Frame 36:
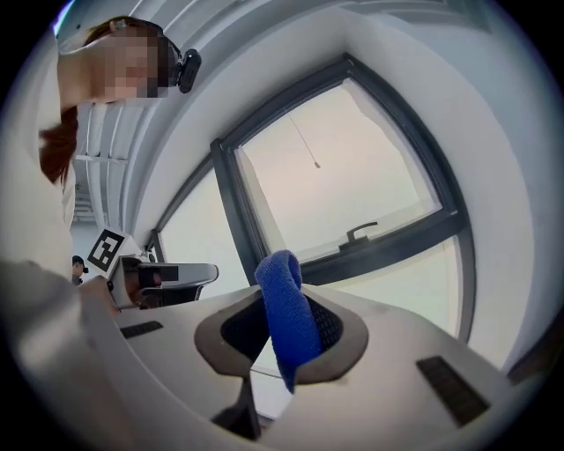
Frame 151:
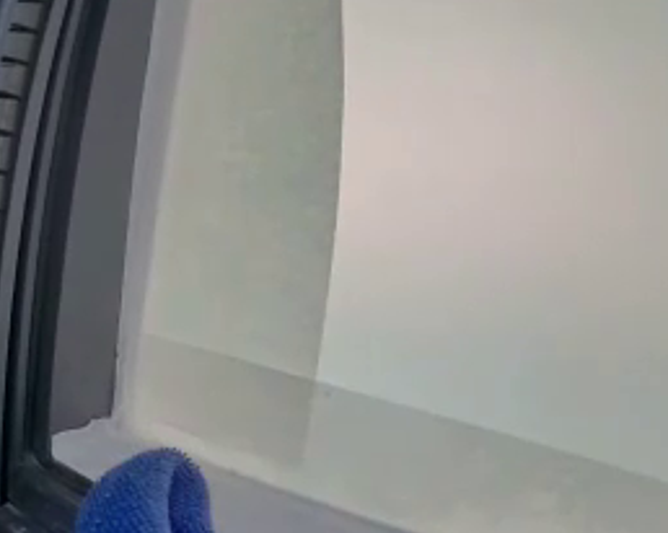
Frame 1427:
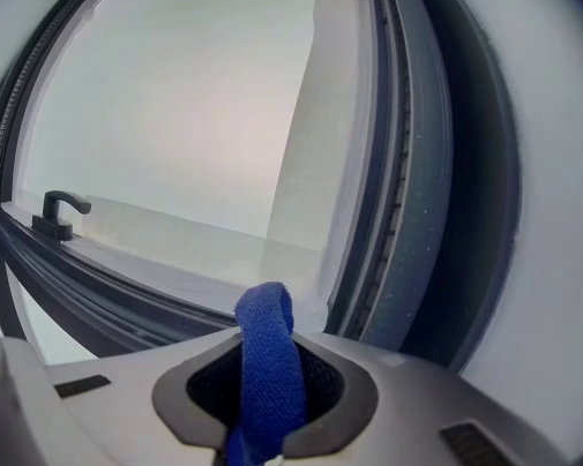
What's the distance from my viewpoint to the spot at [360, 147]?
13.0 centimeters
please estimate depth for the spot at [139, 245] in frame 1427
14.7 centimeters
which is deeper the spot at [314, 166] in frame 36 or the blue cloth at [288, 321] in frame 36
the spot at [314, 166] in frame 36
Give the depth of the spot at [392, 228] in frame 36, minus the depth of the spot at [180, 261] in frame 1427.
27.5 centimeters
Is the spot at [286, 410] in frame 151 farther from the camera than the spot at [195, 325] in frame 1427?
yep
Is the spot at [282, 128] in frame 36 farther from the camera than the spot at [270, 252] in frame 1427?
yep
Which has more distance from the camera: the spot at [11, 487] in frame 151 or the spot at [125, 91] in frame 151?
the spot at [125, 91] in frame 151
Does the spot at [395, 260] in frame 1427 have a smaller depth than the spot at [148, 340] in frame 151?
yep
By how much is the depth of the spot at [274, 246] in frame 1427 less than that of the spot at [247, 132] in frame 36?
48.8 centimeters
